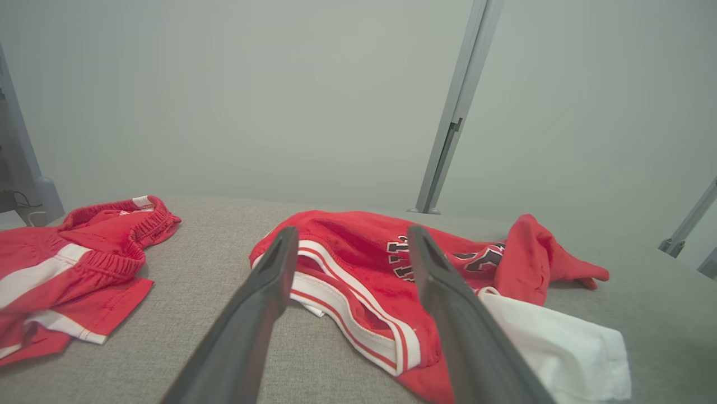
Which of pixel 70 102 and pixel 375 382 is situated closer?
pixel 375 382

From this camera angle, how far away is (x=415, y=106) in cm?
66.1

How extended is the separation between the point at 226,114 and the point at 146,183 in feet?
0.890

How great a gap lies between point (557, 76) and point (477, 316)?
85.1 centimetres

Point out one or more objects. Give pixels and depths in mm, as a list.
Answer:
- jersey (359, 264): 275 mm

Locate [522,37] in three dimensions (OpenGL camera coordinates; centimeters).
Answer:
(38.1, 41.2, -62.2)

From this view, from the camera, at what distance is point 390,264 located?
10.79 inches

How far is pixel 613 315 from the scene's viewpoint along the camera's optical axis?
0.995 ft

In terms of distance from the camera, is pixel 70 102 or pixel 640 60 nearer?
pixel 70 102

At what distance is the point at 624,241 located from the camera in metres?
0.550

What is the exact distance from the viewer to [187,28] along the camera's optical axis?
1.728 feet

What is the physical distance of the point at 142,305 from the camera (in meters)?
0.220

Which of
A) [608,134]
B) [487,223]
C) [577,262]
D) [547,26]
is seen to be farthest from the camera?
[608,134]

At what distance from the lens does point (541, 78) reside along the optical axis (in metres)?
0.669

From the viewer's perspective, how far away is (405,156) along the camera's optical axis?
71.6cm

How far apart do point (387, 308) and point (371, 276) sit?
0.116ft

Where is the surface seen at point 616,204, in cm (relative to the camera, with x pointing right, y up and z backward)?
(85.6, 3.4, -88.1)

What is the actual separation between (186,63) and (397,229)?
57.3 centimetres
